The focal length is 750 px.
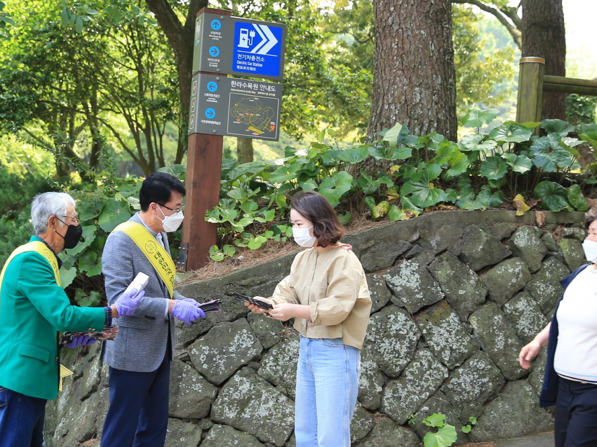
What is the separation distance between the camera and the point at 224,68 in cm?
595

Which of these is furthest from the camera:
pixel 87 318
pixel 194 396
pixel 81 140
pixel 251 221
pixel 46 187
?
pixel 81 140

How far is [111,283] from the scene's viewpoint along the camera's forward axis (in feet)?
12.5

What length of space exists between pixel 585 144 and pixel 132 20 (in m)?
9.40

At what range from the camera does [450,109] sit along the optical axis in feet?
22.8

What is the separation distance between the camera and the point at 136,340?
3881mm

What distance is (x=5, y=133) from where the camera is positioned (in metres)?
15.0

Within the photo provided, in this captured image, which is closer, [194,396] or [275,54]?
[194,396]

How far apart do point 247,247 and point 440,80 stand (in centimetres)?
238

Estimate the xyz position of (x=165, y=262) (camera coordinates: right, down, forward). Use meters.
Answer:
(-0.73, 0.21, 4.09)

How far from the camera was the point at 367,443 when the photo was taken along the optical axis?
5335mm

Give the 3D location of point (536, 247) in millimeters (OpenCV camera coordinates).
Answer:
(1916, 198, 6291)

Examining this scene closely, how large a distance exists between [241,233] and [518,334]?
2.33 metres

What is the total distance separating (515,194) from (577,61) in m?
45.4

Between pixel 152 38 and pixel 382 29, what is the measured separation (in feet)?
28.2

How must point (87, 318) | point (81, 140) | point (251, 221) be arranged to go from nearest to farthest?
point (87, 318) → point (251, 221) → point (81, 140)

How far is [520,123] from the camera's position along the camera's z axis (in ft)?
22.3

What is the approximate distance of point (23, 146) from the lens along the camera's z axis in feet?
83.4

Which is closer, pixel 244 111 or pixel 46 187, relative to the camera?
pixel 244 111

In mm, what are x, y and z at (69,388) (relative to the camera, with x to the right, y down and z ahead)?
(-1913, 1380, 6097)

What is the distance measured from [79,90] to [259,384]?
10403 mm

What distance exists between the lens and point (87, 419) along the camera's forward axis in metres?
5.31

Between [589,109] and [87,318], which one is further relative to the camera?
[589,109]
